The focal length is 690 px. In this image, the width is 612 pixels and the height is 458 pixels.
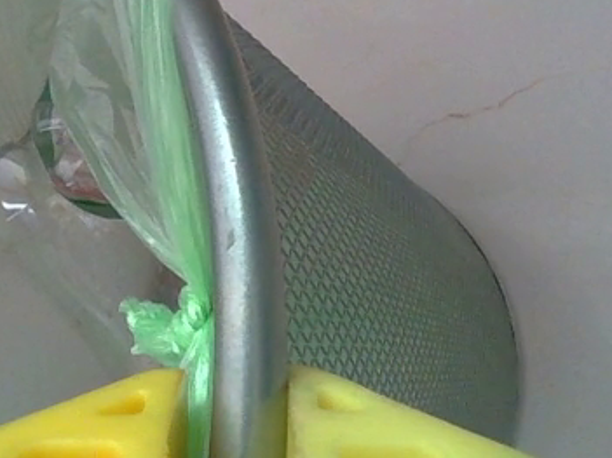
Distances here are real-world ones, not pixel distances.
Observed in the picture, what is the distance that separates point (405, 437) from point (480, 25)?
1.101 feet

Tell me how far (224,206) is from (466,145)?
0.299m

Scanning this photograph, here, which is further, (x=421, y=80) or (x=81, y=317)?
(x=421, y=80)

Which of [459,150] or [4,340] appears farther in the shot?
[459,150]

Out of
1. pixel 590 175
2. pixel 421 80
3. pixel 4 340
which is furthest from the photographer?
pixel 421 80

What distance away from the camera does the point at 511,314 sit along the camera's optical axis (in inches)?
13.46

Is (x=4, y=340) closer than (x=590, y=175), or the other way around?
(x=4, y=340)

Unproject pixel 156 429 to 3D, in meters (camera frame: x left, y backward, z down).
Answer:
(0.016, -0.074, 0.021)

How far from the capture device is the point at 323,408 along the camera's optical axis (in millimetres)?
83

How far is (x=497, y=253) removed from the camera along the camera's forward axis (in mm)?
350

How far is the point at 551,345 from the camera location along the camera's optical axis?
33.3 cm

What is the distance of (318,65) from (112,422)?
1.181 feet

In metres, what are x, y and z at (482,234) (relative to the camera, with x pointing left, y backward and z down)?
(-0.086, -0.355, 0.002)

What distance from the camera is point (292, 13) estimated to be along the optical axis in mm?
428

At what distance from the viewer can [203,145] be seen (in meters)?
0.088

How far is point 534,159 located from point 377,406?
0.291 m

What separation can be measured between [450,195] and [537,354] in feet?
0.281

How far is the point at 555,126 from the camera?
1.142ft

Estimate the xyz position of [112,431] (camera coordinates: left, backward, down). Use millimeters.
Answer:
(21, -73, 21)

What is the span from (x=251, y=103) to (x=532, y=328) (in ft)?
0.908

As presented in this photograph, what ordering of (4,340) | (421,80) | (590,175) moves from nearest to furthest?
1. (4,340)
2. (590,175)
3. (421,80)

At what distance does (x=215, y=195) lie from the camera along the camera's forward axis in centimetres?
8.5

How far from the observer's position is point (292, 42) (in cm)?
42.4
